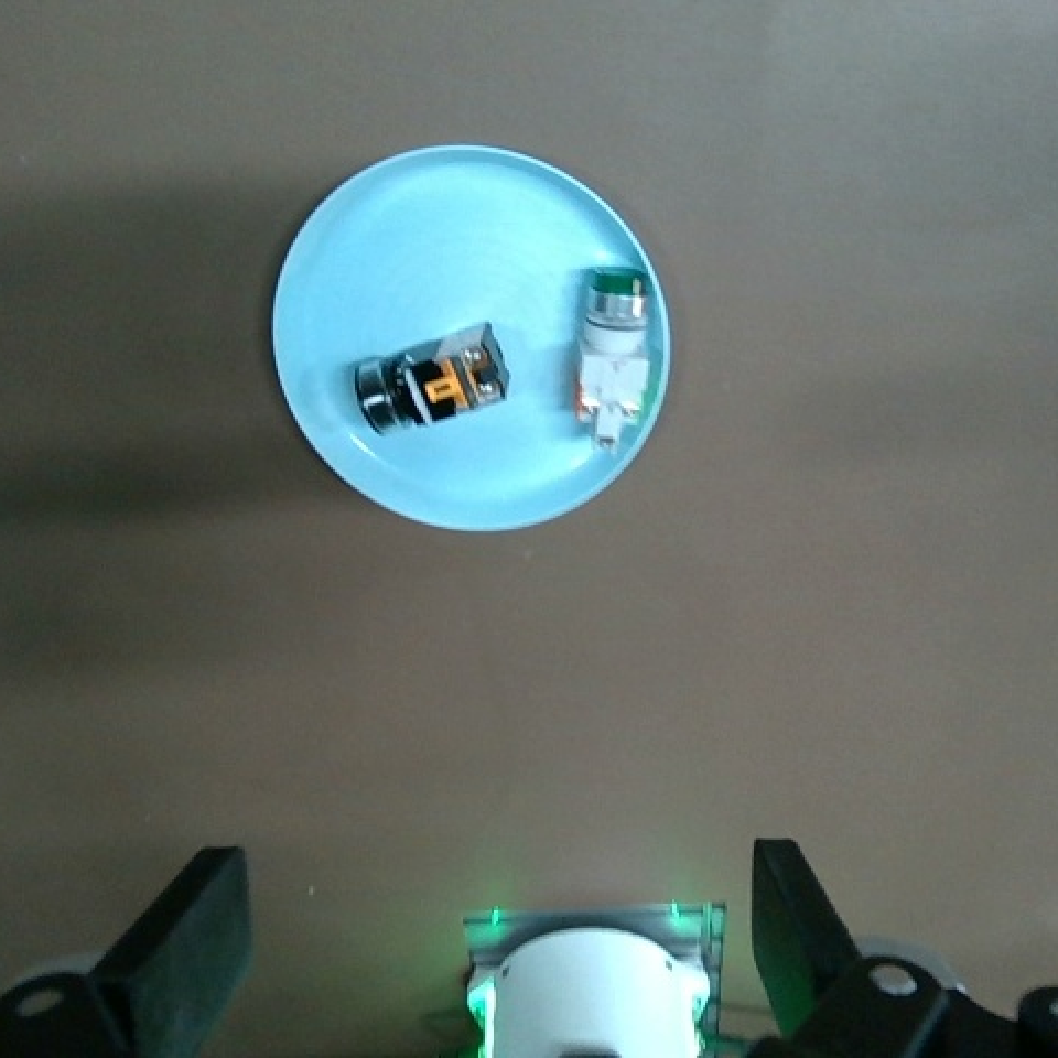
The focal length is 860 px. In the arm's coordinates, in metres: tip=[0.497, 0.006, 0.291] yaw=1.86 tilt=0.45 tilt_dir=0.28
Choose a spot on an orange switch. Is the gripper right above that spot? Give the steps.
Orange switch: pixel (433, 386)
Going straight down, the gripper lands at: (538, 356)
Offset right in the image ≈ -0.048 m
Offset up in the image ≈ -0.003 m
Image right, in the arm's axes = (cos(yaw), sin(yaw)) = (cos(1.86), sin(1.86)) = (-0.285, 0.958)
Image up, in the arm's axes = (-sin(yaw), cos(yaw)) = (-0.958, -0.285)
Move = offset right · image right + offset up · image up = -0.048 · (-0.285, 0.958) + (-0.003) · (-0.958, -0.285) = (0.017, -0.045) m
Goal = tip + move = (0.497, 0.006) + (0.017, -0.045) = (0.514, -0.039) m
Length of the move = √(0.017² + (-0.045)²) = 0.048 m
Lined up (within 0.02 m)? 0.048 ≥ 0.02, so no
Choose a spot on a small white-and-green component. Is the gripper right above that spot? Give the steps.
Small white-and-green component: pixel (613, 355)
Going straight down, the gripper lands at: (538, 356)
Offset right in the image ≈ 0.035 m
Offset up in the image ≈ 0.010 m
Image right, in the arm's axes = (cos(yaw), sin(yaw)) = (cos(1.86), sin(1.86)) = (-0.285, 0.958)
Image up, in the arm's axes = (-sin(yaw), cos(yaw)) = (-0.958, -0.285)
Move = offset right · image right + offset up · image up = 0.035 · (-0.285, 0.958) + 0.010 · (-0.958, -0.285) = (-0.020, 0.031) m
Goal = tip + move = (0.497, 0.006) + (-0.020, 0.031) = (0.477, 0.037) m
Length of the move = √((-0.020)² + 0.031²) = 0.037 m
Lined up (within 0.02 m)? 0.037 ≥ 0.02, so no
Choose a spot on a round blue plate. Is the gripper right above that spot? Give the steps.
Round blue plate: pixel (344, 274)
Going straight down, the gripper lands at: (538, 356)
Offset right in the image ≈ -0.089 m
Offset up in the image ≈ 0.042 m
Image right, in the arm's axes = (cos(yaw), sin(yaw)) = (cos(1.86), sin(1.86)) = (-0.285, 0.958)
Image up, in the arm's axes = (-sin(yaw), cos(yaw)) = (-0.958, -0.285)
Move = offset right · image right + offset up · image up = -0.089 · (-0.285, 0.958) + 0.042 · (-0.958, -0.285) = (-0.015, -0.097) m
Goal = tip + move = (0.497, 0.006) + (-0.015, -0.097) = (0.482, -0.091) m
Length of the move = √((-0.015)² + (-0.097)²) = 0.098 m
Lined up (within 0.02 m)? 0.098 ≥ 0.02, so no
